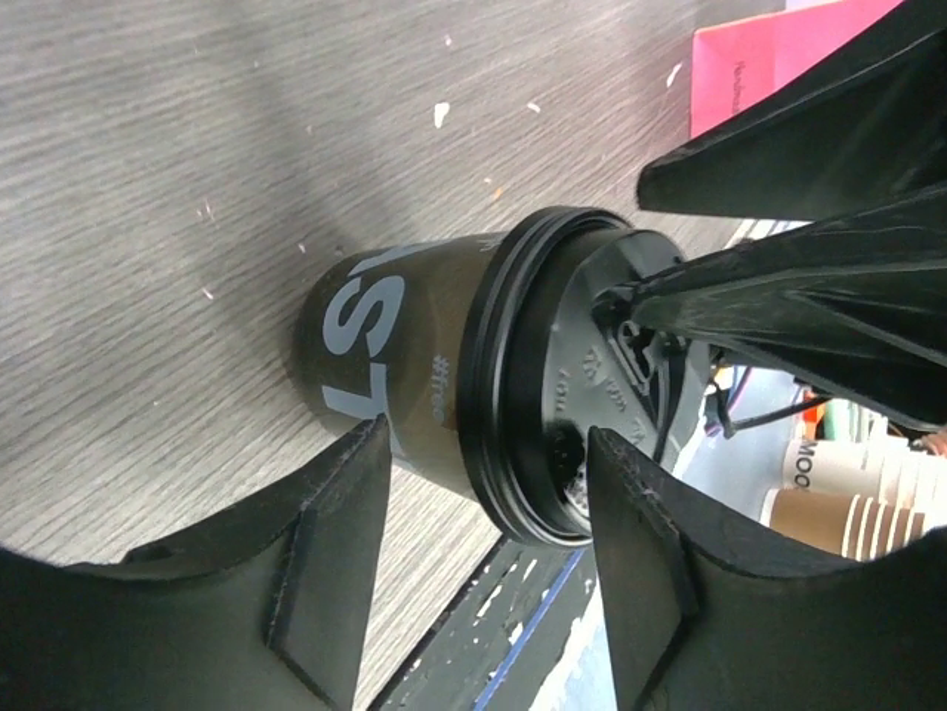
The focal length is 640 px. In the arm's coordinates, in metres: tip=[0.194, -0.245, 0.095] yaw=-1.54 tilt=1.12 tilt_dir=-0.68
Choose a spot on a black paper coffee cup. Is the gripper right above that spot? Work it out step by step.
Black paper coffee cup: pixel (452, 339)
Where the gripper would land: (486, 436)
Gap right in the image: about -0.004 m
Gap up in the image: about 0.022 m
Image right, in the arm's axes = (cos(yaw), sin(yaw)) = (cos(-1.54), sin(-1.54)) = (0.031, -1.000)
Image up, in the arm's axes = (-sin(yaw), cos(yaw)) = (1.000, 0.031)
Move = gap right * image right + gap up * image up = -0.004 * (0.031, -1.000) + 0.022 * (1.000, 0.031) = (0.022, 0.005) m
New position = tip + move = (0.194, -0.245) + (0.022, 0.005) = (0.216, -0.240) m
Distance to move = sqrt(0.022^2 + 0.005^2) = 0.023 m
Lined up (within 0.02 m)? 0.023 >= 0.02, so no
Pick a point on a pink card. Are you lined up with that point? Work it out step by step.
Pink card: pixel (752, 52)
Where the gripper would land: (486, 436)
Gap right in the image: about 0.332 m
Gap up in the image: about 0.182 m
Image right, in the arm's axes = (cos(yaw), sin(yaw)) = (cos(-1.54), sin(-1.54)) = (0.031, -1.000)
Image up, in the arm's axes = (-sin(yaw), cos(yaw)) = (1.000, 0.031)
Move = gap right * image right + gap up * image up = 0.332 * (0.031, -1.000) + 0.182 * (1.000, 0.031) = (0.192, -0.326) m
New position = tip + move = (0.194, -0.245) + (0.192, -0.326) = (0.386, -0.571) m
Distance to move = sqrt(0.192^2 + (-0.326)^2) = 0.378 m
Lined up (within 0.02 m)? 0.378 >= 0.02, so no
